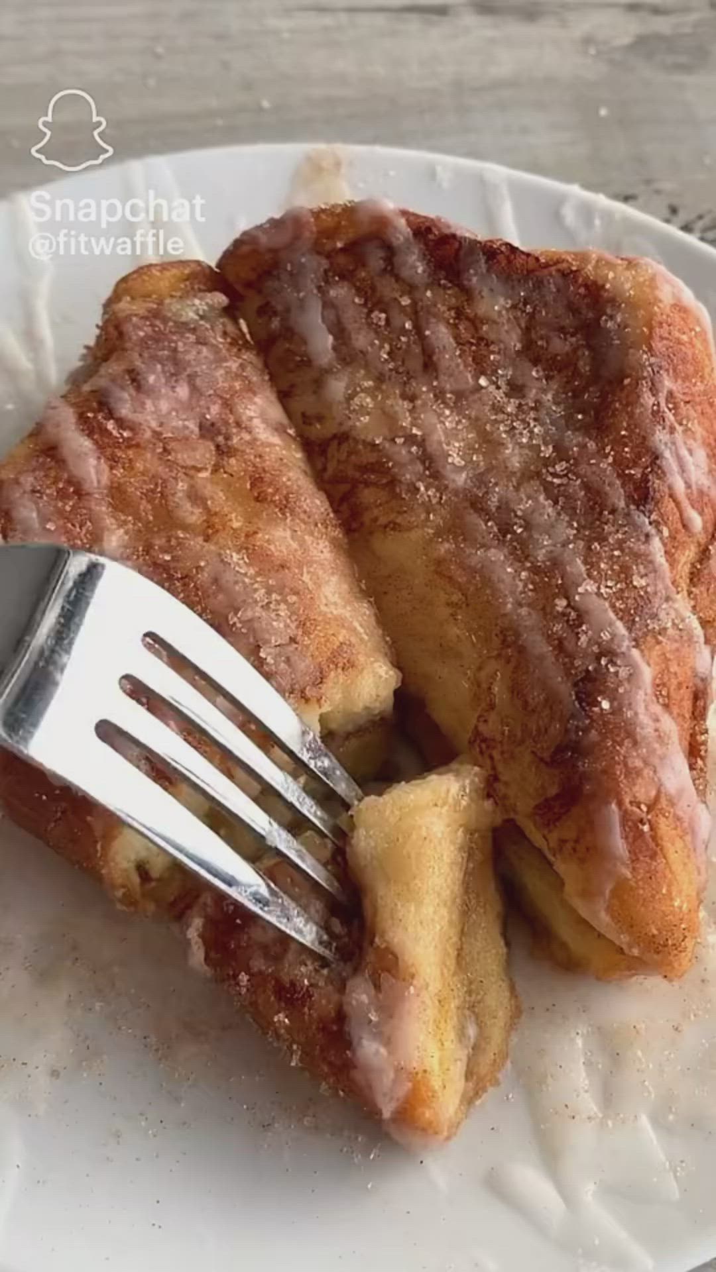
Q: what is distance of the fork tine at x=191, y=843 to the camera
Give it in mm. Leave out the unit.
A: 283
